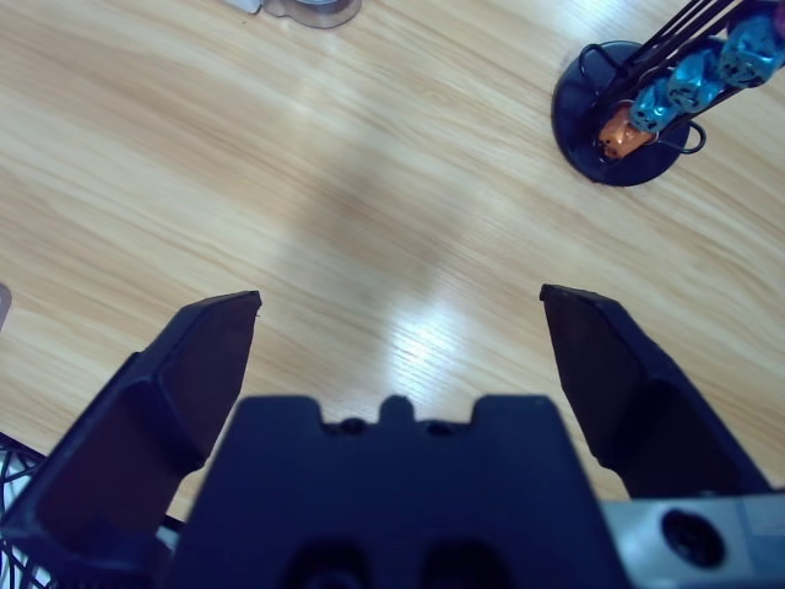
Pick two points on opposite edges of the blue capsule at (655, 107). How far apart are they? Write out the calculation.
Actual size: about 2.5 cm
Edges: (640, 91), (669, 121)
Size in the image = sqrt((669 - 640)^2 + (121 - 91)^2) = 42 px
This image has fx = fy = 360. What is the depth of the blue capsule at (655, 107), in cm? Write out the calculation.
Depth = focal length * actual size / size in the image = 360 * 2.5 / 42 = 21.4 cm
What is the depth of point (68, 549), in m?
0.049
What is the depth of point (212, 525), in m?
0.042
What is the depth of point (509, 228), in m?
0.288
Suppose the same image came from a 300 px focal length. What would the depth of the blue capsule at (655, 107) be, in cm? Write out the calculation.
Depth = focal length * actual size / size in the image = 300 * 2.5 / 42 = 17.9 cm
